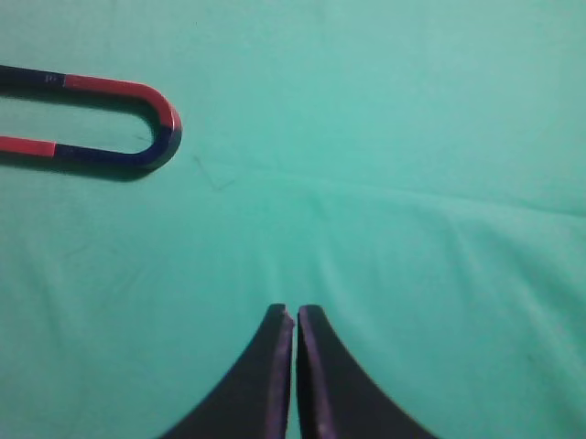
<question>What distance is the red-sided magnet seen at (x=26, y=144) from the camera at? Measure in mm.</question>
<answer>351 millimeters</answer>
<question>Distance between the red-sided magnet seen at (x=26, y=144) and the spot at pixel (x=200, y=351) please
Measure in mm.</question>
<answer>210 millimeters</answer>
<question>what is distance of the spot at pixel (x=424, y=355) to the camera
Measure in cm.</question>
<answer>35.8 centimeters</answer>
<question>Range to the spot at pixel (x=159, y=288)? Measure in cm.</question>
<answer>35.7 centimeters</answer>
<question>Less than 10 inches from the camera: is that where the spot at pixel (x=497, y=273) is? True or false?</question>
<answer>False</answer>
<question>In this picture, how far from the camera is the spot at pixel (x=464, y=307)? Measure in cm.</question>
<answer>36.2 centimeters</answer>
